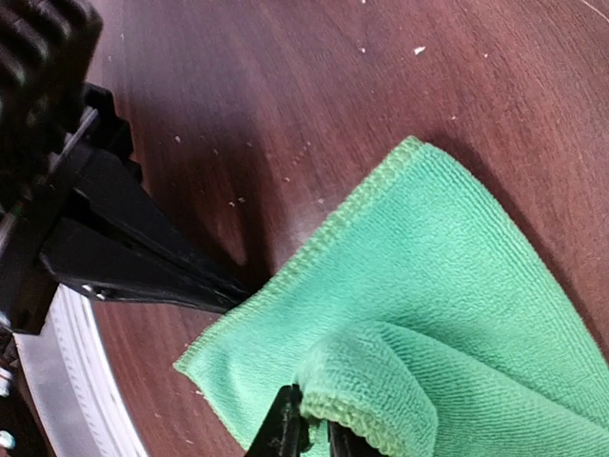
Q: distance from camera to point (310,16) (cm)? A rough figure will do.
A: roughly 12 centimetres
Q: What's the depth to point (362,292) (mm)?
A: roughly 103 millimetres
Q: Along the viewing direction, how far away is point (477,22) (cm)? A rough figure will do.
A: roughly 9 centimetres
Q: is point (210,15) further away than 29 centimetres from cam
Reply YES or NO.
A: NO
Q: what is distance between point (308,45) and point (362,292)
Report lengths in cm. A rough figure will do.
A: roughly 10 centimetres
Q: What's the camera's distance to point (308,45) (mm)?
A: roughly 120 millimetres
